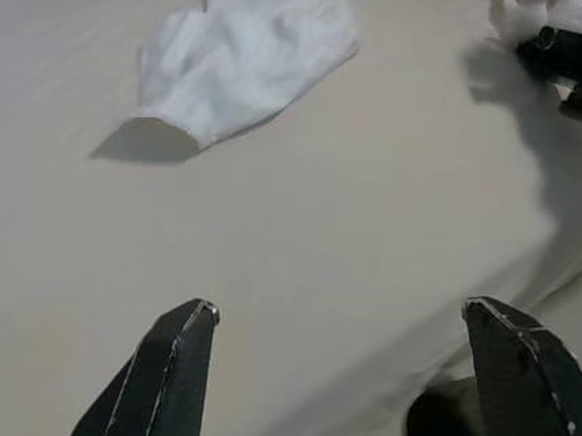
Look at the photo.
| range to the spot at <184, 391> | 9 centimetres |
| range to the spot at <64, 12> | 32 centimetres |
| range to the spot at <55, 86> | 29 centimetres |
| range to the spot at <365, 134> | 32 centimetres |
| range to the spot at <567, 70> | 37 centimetres |
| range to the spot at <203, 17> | 32 centimetres |
